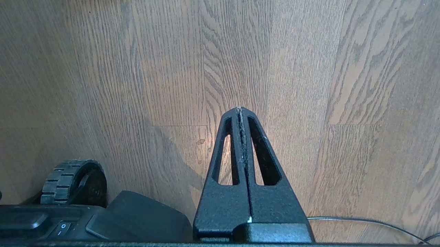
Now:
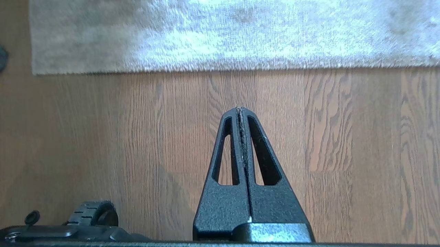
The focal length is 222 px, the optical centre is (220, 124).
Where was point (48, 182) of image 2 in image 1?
[13, 136]
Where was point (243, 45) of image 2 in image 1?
out of view
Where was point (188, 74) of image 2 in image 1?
out of view
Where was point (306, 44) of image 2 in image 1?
out of view
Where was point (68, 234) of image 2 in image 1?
[35, 225]
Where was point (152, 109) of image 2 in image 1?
[122, 44]
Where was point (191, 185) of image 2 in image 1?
[184, 140]
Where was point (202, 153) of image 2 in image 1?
[195, 103]
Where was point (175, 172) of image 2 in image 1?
[163, 125]
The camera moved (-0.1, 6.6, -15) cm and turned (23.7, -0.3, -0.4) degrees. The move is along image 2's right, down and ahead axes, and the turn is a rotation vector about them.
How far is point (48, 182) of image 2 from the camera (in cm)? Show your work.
In image 1: (13, 136)
Lens distortion: small
Without the rotation = (13, 136) rotated by (-23.7, 0.3, 0.4) degrees = (-9, 234)
Shift in x = -9 − 48 = -57 px
Pixels from centre = -9 − 220 = -229 px
Depth = (focal length × move right − pixels from centre × move ahead) / shift = (222 × (-0.1) − (-229) × (-15)) / (-57) = (-22.2 − 3435) / (-57) = -3457.2 / (-57) = 60.7 cm
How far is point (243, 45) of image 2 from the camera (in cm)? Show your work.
In image 1: out of view, so can't triangulate
Estimated depth ≈ 56.8 cm
